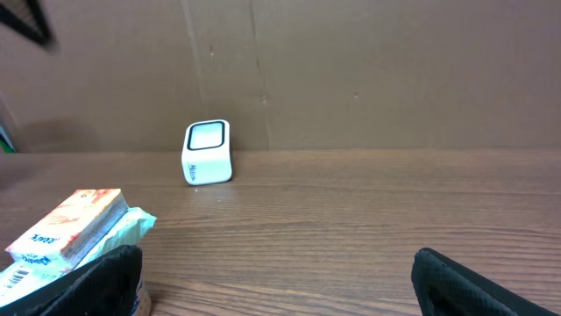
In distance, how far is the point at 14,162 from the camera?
767 mm

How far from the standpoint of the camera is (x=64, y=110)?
75.8 centimetres

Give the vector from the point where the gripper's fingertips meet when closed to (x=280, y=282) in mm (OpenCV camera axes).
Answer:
(3, 105, 221)

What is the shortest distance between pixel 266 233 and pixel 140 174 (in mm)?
362

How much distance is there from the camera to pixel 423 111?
555 millimetres

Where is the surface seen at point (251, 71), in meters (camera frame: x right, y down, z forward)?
(-0.056, -0.180, 0.599)

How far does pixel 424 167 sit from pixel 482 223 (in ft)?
0.534

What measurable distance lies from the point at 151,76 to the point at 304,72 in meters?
0.357

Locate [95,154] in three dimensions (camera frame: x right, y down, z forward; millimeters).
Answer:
(-490, -8, 760)

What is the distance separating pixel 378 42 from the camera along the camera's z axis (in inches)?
20.56

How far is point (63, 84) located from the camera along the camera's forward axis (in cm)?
72.3

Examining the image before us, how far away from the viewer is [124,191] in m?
0.548

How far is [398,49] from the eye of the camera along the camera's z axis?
0.520 meters

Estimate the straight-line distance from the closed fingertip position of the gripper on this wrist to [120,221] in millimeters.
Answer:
221

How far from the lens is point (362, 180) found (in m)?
0.497

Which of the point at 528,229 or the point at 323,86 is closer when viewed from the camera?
the point at 528,229

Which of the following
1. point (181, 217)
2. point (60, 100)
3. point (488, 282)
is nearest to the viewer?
point (488, 282)

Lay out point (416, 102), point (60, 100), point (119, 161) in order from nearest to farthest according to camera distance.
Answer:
point (416, 102) < point (119, 161) < point (60, 100)

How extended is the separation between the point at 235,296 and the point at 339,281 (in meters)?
0.114

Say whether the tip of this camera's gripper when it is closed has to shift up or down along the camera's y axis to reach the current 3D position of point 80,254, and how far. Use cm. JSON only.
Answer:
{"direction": "down", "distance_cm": 4.1}

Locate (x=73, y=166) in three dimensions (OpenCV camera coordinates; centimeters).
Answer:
(-50.7, 2.3, 69.7)

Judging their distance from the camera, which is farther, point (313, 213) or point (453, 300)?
point (313, 213)

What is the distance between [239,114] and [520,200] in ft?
1.713

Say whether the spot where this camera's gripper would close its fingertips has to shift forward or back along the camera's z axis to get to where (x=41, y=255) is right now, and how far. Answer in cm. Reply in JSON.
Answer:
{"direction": "forward", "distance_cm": 11.5}

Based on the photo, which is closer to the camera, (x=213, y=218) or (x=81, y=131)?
(x=213, y=218)

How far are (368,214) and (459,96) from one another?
312mm

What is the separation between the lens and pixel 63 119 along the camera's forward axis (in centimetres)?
77.3
